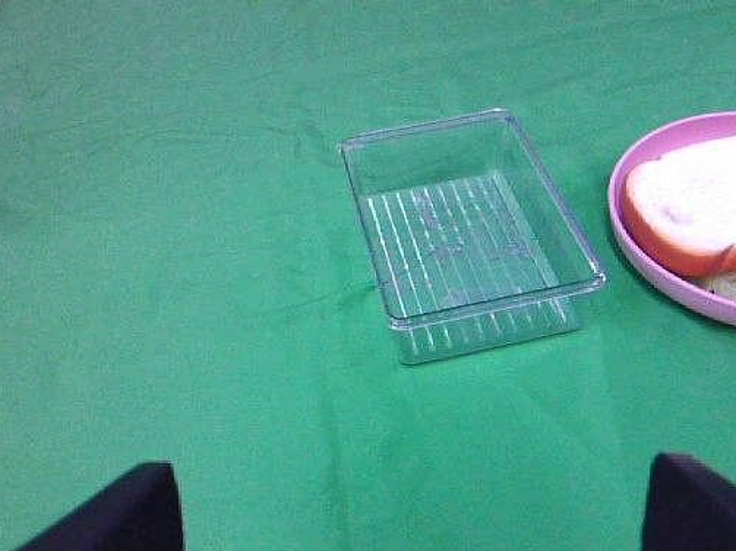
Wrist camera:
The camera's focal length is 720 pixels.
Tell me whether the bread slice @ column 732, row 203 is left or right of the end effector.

Right, as far as I can tell.

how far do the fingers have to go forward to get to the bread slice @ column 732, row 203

Around 0.348 m forward.

